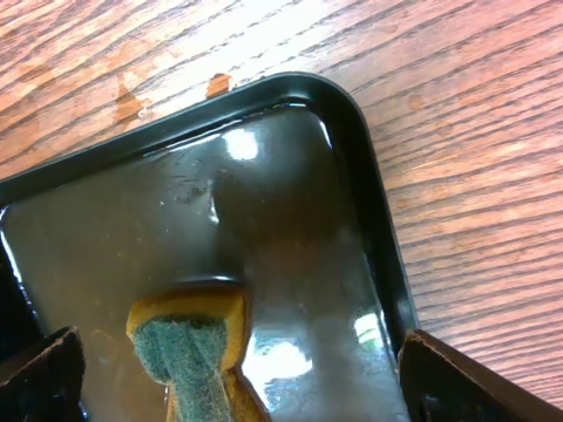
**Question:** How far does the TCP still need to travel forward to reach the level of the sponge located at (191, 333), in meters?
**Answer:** 0.051 meters

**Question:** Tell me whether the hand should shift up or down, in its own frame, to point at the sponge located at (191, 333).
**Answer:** down

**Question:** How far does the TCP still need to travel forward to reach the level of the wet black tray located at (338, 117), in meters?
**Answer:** 0.088 meters

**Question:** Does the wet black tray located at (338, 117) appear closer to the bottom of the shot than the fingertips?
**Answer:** no

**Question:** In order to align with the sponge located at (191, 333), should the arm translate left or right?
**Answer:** left

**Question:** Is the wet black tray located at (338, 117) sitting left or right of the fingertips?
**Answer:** right

